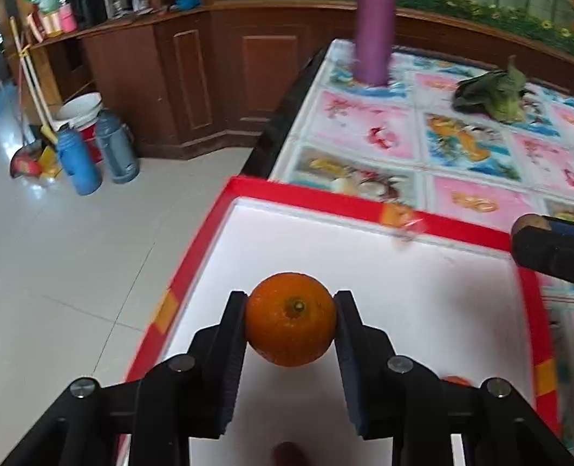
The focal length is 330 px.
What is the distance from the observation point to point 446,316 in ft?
0.709

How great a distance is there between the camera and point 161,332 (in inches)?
7.40

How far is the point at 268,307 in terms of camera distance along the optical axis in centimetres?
10.3

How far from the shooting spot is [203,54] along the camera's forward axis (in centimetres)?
124.9

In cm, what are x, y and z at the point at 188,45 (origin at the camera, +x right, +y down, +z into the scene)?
(-41.4, -77.6, 118.6)

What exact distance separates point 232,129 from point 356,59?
1.178 meters

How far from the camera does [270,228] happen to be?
26.5 centimetres

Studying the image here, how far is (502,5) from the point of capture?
0.903 meters

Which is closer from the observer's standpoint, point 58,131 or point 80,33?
point 80,33

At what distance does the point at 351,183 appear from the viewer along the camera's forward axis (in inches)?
12.45

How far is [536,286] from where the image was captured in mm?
205

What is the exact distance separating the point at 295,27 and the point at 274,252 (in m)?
1.200

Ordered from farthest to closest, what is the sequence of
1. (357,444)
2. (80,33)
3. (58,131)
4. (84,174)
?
1. (84,174)
2. (58,131)
3. (80,33)
4. (357,444)

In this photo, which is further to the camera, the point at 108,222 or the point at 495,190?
the point at 108,222

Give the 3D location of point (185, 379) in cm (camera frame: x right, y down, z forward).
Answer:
(-2.4, 3.6, 7.2)

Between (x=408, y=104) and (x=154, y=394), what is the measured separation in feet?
1.563

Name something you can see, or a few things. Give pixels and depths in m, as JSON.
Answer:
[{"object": "small dark red fruit", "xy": [292, 465], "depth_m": 0.141}, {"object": "red-rimmed tray", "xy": [530, 295], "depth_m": 0.208}, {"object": "purple bottle", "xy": [377, 19], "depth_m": 0.397}]

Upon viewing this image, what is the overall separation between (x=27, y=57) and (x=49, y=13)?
0.302 meters
